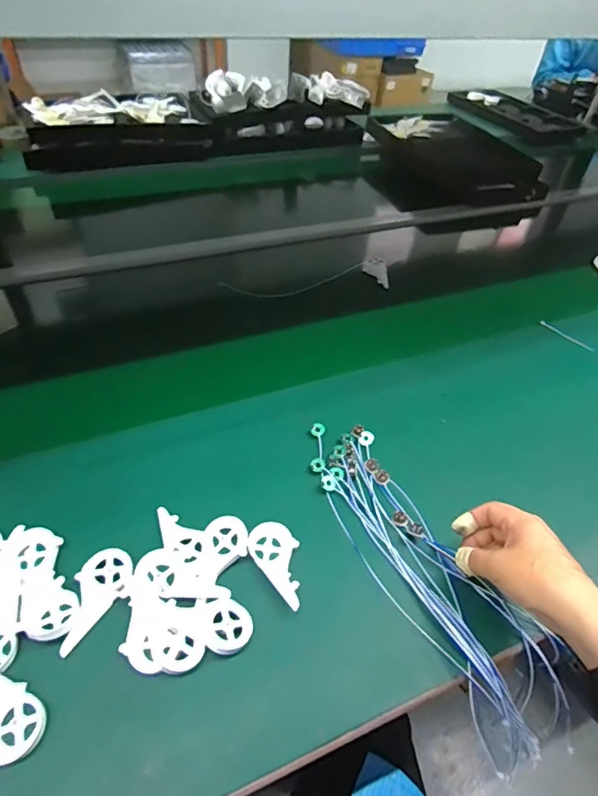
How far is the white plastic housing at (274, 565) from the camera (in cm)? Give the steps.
Opposite edges: (248, 537), (299, 602)
Physical size ≈ 8.4 cm
Size in the image = √((299 - 248)² + (602 - 537)²) = 83 px
Focal length ≈ 470 px
Distance from the camera = focal length × physical size / size in the image = 470 × 8.4 / 83 = 47.6 cm
